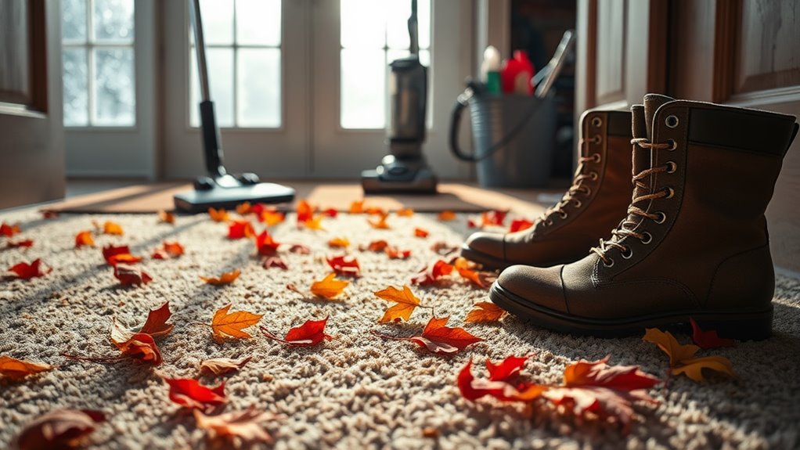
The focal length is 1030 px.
Work out how far the brown leather boot at pixel (574,207) is from the camera's viewpoint. Measure in m. Reply in plain English.
Answer:
Looks like 1.26 meters.
Work out how far the spot at (407,180) is from the camera's viewpoint. Measure in m. Reply in plain English.
Answer:
Looks like 2.41 meters.
Work out how far the boot sole at pixel (638,325) is from the camera's viewpoint. Measure in m. Reply in plain English.
Answer:
Looks like 1.07 meters.
Work out how far the spot at (720,16) is from the camera's viewpoint. Measure in m. Reply in plain English.
Answer:
Looks like 1.40 meters.
Work out how far the cleaning supply bottle at pixel (491,70) is from the camera's viewpoint. Measure in m. Reply in plain English.
Answer:
Looks like 2.66 meters.
